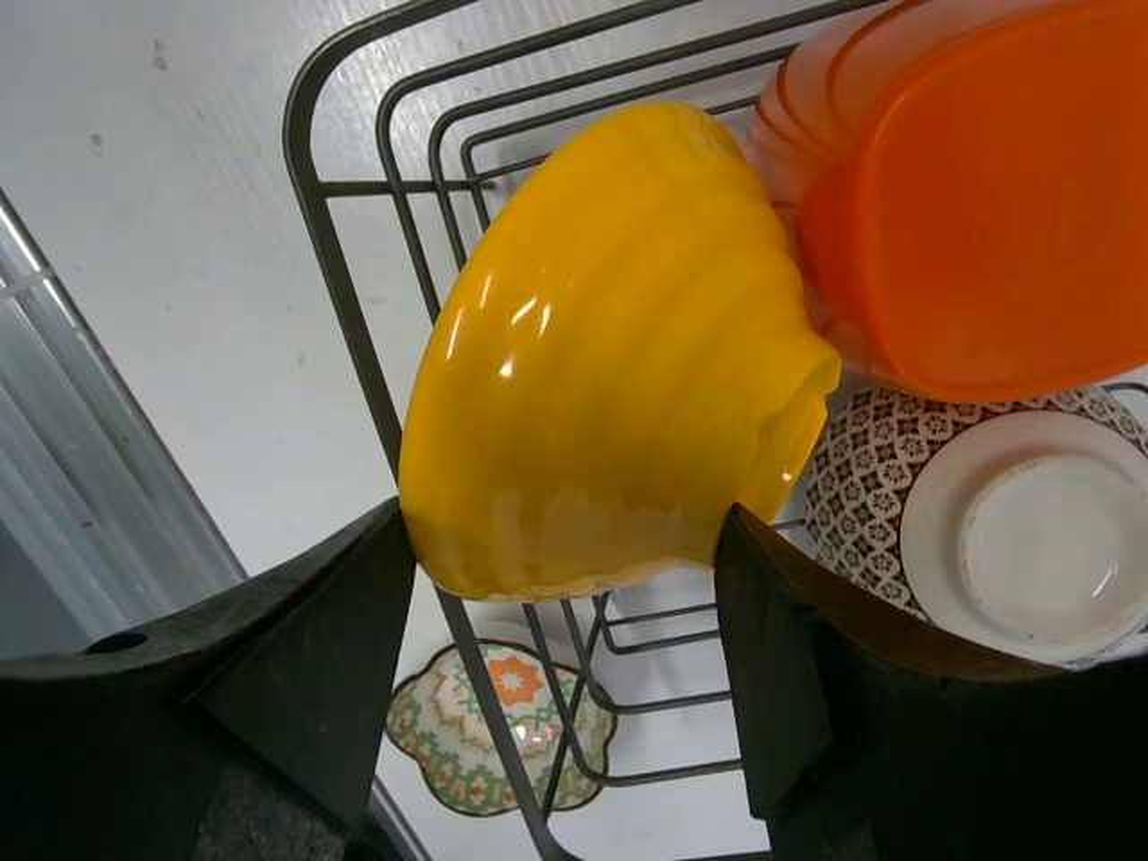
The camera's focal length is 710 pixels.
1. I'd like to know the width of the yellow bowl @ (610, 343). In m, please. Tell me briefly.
The yellow bowl @ (610, 343) is approximately 0.088 m in width.
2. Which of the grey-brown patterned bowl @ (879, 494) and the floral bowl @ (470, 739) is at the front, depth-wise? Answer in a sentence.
From the camera's viewpoint, the closer of the grey-brown patterned bowl @ (879, 494) and the floral bowl @ (470, 739) is the grey-brown patterned bowl.
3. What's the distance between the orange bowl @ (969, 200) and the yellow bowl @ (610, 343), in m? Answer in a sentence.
The direct distance between the orange bowl @ (969, 200) and the yellow bowl @ (610, 343) works out to 0.091 m.
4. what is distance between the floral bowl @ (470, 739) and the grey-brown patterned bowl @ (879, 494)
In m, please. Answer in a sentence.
The vector from the floral bowl @ (470, 739) to the grey-brown patterned bowl @ (879, 494) has a length of 0.224 m.
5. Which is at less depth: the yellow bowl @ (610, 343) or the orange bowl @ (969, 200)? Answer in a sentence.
In this photo, of the yellow bowl @ (610, 343) and the orange bowl @ (969, 200), the one closer to the camera is the yellow bowl.
